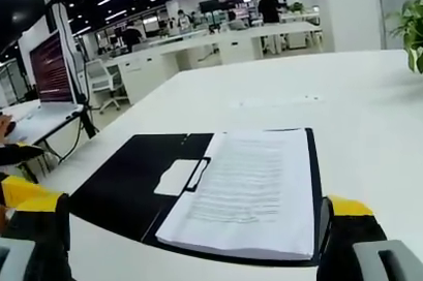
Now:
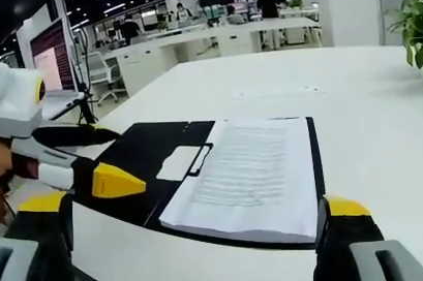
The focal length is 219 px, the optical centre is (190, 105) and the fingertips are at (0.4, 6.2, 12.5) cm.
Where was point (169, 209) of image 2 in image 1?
[165, 225]
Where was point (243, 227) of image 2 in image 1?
[238, 245]
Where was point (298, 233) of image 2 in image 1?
[293, 251]
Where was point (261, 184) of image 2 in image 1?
[257, 200]
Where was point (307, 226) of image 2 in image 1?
[302, 246]
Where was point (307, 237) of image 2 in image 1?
[303, 255]
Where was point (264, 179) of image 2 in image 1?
[260, 195]
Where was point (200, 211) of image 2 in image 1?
[196, 227]
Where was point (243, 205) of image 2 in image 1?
[238, 221]
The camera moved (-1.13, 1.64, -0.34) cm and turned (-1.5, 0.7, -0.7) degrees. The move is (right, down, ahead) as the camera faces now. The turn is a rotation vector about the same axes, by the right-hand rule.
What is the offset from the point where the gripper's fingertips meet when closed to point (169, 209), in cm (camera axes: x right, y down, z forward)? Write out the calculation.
Match in image 1: (165, 225)
Lens distortion: too large to triangulate
Depth by eye ≈ 29.8 cm
Right of the camera ≈ -3.2 cm
Down from the camera ≈ 15.5 cm
Offset = (right, down, depth) - fingertips = (-3.2, 15.5, 29.8) - (0.4, 6.2, 12.5) = (-3.6, 9.3, 17.3) cm
Between the fingers? no
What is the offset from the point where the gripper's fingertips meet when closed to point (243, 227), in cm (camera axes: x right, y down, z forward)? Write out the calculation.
Match in image 1: (238, 245)
Lens distortion: significant, but it mostly cancels in the depth
With the camera's turn undone = (238, 245) rotated by (1.5, -0.7, 0.7) degrees = (233, 237)
Disparity in x = 233 - 243 = -10 px
Pixels from centre = 233 - 190 = 43 px
Depth = (focal length · move right - pixels from centre · move ahead) / disparity = (219 · (-1.13) - 43 · (-0.34)) / (-10) = (-247.47 - (-14.62)) / (-10) = -232.85 / (-10) = 23.3 cm
Right of the camera ≈ 6.5 cm
Down from the camera ≈ 15.1 cm
Offset = (right, down, depth) - fingertips = (6.5, 15.1, 23.3) - (0.4, 6.2, 12.5) = (6.1, 8.9, 10.8) cm
Between the fingers? no
